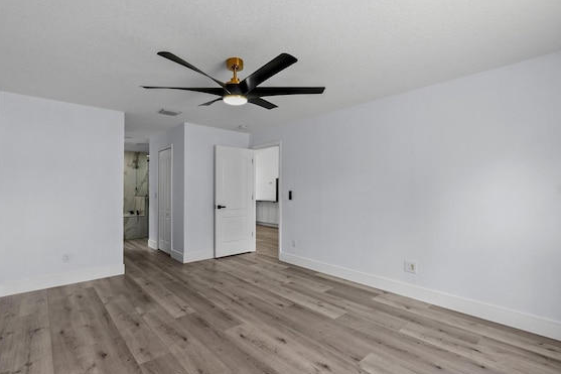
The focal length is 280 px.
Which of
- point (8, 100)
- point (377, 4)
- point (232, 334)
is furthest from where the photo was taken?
point (8, 100)

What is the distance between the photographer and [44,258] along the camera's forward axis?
12.0 feet

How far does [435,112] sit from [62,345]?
4.34 metres

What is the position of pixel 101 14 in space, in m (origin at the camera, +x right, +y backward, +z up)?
(-1.24, -1.92, 1.19)

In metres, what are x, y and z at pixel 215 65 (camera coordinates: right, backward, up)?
(-0.63, -2.68, 1.16)

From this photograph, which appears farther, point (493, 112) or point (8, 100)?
point (8, 100)

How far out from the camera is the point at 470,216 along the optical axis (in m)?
3.04

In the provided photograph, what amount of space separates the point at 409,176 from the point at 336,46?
189 cm

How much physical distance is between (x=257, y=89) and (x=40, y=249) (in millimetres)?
3635

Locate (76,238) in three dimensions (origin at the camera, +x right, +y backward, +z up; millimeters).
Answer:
(-2915, -3915, -732)

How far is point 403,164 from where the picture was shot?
3579 mm

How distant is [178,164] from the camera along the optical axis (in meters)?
5.18

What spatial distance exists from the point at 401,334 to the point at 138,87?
379 cm

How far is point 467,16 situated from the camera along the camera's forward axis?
2036 mm

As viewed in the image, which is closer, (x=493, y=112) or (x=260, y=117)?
(x=493, y=112)

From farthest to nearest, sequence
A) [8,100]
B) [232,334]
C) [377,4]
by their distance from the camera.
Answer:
[8,100], [232,334], [377,4]

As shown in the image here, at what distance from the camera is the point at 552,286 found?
259 centimetres

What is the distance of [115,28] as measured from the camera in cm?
209

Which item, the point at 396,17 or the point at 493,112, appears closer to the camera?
the point at 396,17

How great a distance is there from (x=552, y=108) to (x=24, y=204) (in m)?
5.89

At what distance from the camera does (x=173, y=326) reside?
2667 millimetres

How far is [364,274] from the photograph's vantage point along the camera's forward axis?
155 inches

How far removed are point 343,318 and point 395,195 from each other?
5.42 feet
